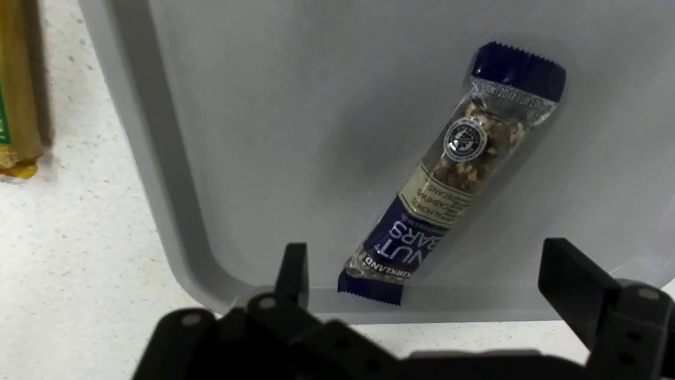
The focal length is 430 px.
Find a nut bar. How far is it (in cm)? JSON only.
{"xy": [449, 178], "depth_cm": 21.0}
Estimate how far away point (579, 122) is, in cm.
21.4
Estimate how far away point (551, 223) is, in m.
0.255
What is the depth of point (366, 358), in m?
0.084
